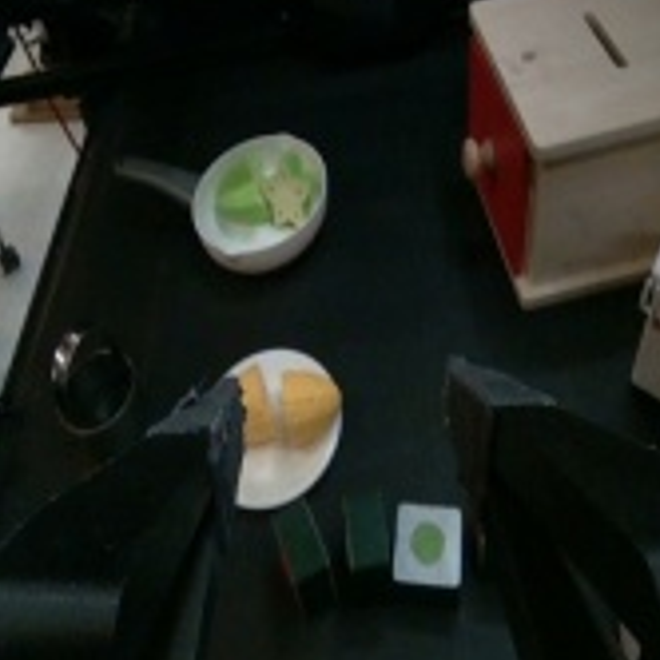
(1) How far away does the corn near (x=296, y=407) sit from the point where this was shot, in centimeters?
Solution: 41.0
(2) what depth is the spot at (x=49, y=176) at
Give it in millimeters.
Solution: 1886
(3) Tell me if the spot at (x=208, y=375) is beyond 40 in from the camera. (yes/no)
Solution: no
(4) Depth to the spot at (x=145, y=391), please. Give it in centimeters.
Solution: 47.1
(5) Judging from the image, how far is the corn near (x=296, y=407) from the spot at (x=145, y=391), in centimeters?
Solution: 13.3
